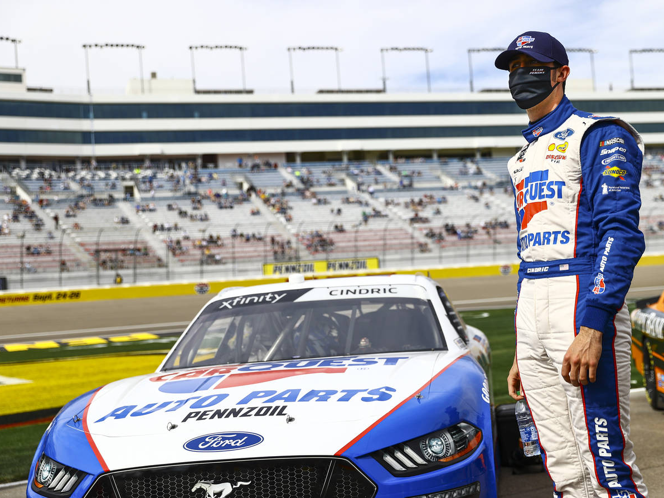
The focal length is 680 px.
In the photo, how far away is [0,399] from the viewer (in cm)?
755

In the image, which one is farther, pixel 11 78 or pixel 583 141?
pixel 11 78

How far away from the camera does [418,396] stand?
2.85m

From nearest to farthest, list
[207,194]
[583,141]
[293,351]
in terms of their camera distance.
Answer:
[583,141] < [293,351] < [207,194]

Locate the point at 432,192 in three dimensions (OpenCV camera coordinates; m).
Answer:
(6.93, -3.87, 46.81)

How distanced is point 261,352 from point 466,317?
1227cm

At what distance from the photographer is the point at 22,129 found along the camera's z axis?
57.4 metres

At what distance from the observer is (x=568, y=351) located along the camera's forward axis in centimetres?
220

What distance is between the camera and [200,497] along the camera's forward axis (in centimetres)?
247

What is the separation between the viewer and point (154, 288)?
84.7 feet

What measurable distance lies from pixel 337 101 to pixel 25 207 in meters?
36.1

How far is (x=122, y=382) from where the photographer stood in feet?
12.1

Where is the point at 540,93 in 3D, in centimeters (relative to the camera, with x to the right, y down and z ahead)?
(78, -58, 253)

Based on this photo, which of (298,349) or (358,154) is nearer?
(298,349)

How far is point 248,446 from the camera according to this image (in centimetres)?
252

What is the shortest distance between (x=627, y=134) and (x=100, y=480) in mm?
2299

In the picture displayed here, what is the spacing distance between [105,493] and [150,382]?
97cm

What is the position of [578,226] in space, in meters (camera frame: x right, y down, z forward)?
(0.85, -0.08, 2.36)

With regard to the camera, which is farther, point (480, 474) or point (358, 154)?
point (358, 154)

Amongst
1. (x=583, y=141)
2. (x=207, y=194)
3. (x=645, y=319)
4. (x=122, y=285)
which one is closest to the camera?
(x=583, y=141)

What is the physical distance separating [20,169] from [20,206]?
47.3ft

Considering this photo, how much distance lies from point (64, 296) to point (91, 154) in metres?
38.4

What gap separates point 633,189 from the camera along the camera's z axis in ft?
7.44
